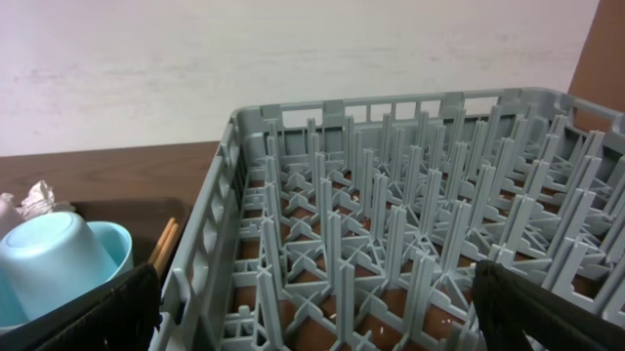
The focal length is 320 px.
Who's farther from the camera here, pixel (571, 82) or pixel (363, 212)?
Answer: pixel (571, 82)
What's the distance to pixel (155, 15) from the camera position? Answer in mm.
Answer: 502 millimetres
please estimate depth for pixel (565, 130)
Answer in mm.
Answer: 445 millimetres
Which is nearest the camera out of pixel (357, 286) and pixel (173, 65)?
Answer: pixel (357, 286)
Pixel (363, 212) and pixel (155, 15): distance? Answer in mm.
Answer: 448 millimetres
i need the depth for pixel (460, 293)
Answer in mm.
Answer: 265 millimetres
